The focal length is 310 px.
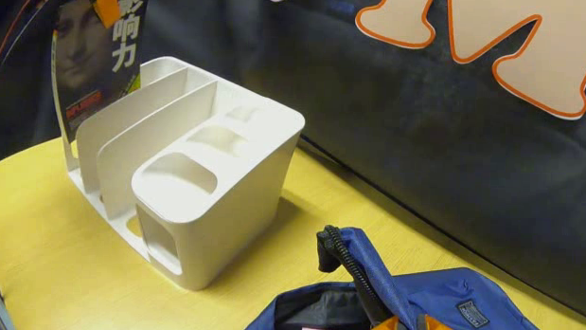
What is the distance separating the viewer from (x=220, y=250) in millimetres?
352

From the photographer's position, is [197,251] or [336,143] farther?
[336,143]

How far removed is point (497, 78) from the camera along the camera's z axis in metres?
0.327

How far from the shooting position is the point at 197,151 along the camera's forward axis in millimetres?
360

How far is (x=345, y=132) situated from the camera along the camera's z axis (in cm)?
56.8

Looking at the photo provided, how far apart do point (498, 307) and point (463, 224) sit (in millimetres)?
207

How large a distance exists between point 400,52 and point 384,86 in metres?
0.072

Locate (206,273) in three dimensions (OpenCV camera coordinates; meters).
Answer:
(-0.115, 0.139, 0.339)

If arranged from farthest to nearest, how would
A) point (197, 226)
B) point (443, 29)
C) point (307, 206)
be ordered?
point (307, 206) → point (443, 29) → point (197, 226)

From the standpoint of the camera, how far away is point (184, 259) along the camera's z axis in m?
0.303

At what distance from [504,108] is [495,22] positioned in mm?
144

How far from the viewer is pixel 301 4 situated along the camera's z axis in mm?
498

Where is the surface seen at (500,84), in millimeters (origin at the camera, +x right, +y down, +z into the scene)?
(270, -135, 329)

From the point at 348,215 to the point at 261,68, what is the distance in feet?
1.350

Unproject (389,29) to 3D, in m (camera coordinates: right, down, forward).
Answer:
(0.126, -0.236, 0.404)

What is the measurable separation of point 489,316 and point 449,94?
375mm

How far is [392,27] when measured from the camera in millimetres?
398

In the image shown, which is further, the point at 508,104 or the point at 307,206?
the point at 307,206

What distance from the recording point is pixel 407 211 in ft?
1.942

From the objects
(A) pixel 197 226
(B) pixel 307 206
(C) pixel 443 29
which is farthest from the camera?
(B) pixel 307 206

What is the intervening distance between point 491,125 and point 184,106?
1.569 feet

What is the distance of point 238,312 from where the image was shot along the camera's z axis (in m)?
0.332
